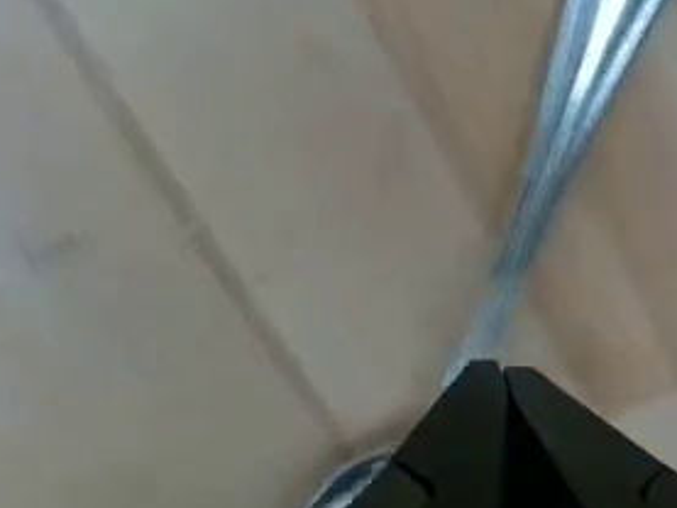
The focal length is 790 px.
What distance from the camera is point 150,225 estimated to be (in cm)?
14.7

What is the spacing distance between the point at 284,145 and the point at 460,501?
3.38 inches

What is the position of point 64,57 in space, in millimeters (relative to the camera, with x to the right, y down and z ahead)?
(-45, -33, 140)

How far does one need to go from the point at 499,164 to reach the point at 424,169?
1.3 centimetres

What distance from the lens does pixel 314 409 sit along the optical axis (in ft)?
0.505

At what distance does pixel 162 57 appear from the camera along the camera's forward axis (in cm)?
13.8

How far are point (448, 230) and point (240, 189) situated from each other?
0.037m

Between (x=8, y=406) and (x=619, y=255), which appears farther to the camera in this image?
(x=8, y=406)

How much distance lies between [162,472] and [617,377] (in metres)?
0.091

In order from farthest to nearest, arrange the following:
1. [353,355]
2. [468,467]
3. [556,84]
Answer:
[353,355] > [556,84] > [468,467]

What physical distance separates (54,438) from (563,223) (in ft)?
0.352

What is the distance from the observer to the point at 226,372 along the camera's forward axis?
15.4 cm

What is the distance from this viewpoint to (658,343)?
14.1 cm

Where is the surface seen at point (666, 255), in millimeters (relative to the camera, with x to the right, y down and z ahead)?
(58, 0, 136)

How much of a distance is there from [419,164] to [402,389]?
0.043m

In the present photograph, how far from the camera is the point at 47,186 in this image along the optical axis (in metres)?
0.147

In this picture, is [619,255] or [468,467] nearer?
[468,467]

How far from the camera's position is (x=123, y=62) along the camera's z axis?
0.456 ft

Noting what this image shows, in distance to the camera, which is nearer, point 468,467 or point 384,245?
point 468,467

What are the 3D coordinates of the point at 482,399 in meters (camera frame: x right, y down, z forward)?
(0.017, 0.017, 0.090)

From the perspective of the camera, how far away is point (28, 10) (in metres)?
0.138

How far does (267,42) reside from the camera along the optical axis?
0.135 metres

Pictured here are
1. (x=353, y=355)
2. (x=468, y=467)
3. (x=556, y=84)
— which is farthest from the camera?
(x=353, y=355)
